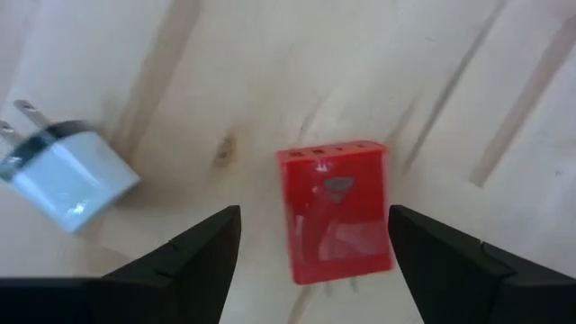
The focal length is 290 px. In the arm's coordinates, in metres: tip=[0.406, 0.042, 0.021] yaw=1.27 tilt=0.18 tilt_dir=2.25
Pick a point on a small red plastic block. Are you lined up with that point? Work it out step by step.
Small red plastic block: at (336, 211)
Spot straight below the gripper: (315, 212)
Gap right in the picture ≈ 0.007 m
Gap up in the picture ≈ 0.000 m
Picture right, in the arm's axes = (cos(yaw), sin(yaw)) = (cos(1.27), sin(1.27)) = (0.296, 0.955)
Picture up, in the arm's axes = (-sin(yaw), cos(yaw)) = (-0.955, 0.296)
Move = gap right × picture right + gap up × picture up = 0.007 × (0.296, 0.955) + 0.000 × (-0.955, 0.296) = (0.002, 0.007) m
Target = tip + move = (0.406, 0.042) + (0.002, 0.007) = (0.408, 0.049) m
Distance to move = √(0.002² + 0.007²) = 0.007 m
Lined up (within 0.02 m)? 0.007 < 0.02, so yes
